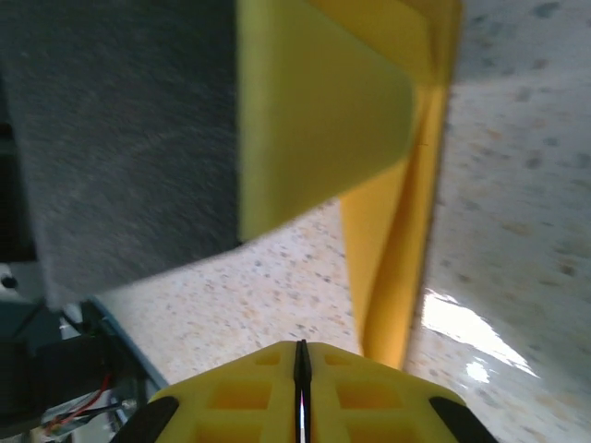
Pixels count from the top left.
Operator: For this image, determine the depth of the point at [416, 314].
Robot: The camera is 4.6in from the point at [416, 314].
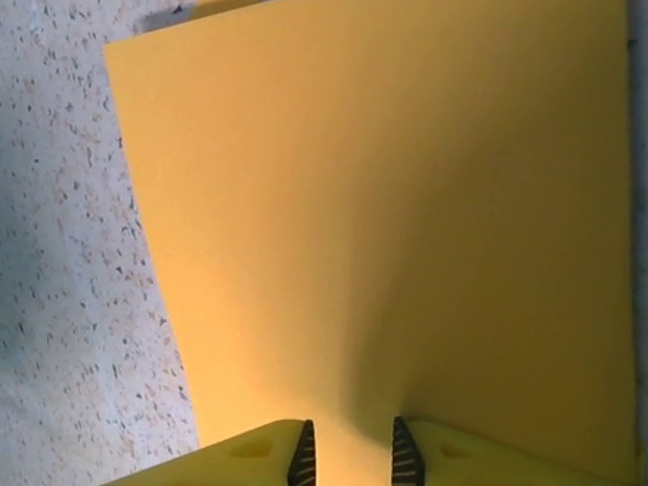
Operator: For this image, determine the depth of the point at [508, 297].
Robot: The camera is 2.8in from the point at [508, 297].
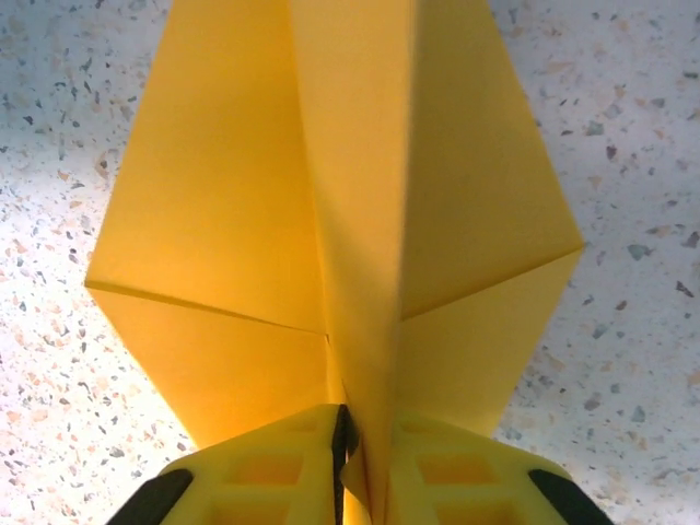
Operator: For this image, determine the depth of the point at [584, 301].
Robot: The camera is 3.6in from the point at [584, 301].
